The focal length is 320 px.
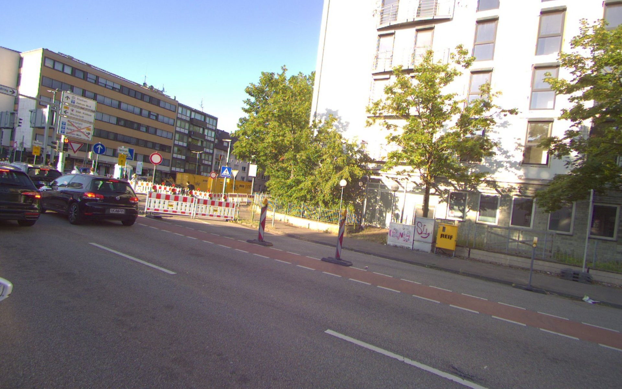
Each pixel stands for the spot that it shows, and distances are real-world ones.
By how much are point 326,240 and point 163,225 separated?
648 centimetres

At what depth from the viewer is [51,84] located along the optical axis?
49251 millimetres

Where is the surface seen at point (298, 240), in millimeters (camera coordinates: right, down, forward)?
(-591, 1513, 13415)

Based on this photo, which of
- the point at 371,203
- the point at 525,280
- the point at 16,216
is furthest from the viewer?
the point at 371,203

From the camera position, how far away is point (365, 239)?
15.5 meters

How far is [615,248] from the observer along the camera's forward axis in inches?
587

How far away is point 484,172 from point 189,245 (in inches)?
512

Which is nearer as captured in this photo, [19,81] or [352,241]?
[352,241]

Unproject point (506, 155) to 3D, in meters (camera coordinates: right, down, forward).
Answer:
(10.44, -2.47, 17.22)

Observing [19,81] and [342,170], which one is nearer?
[342,170]

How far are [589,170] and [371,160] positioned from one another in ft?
34.4

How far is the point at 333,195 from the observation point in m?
18.0

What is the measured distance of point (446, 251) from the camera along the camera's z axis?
13.4m

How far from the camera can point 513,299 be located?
24.6 ft

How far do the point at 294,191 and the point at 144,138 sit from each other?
56.0 m

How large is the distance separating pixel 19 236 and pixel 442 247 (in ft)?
42.8

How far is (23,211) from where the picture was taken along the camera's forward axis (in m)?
7.18

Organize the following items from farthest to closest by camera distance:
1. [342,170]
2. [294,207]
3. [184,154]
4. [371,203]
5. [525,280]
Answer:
1. [184,154]
2. [371,203]
3. [294,207]
4. [342,170]
5. [525,280]

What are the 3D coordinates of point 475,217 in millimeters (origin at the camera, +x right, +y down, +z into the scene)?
(9034, 735, 17768)

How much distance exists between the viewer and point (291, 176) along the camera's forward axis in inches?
849

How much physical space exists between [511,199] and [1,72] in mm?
69988

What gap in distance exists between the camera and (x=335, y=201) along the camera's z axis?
708 inches

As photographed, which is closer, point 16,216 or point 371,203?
point 16,216
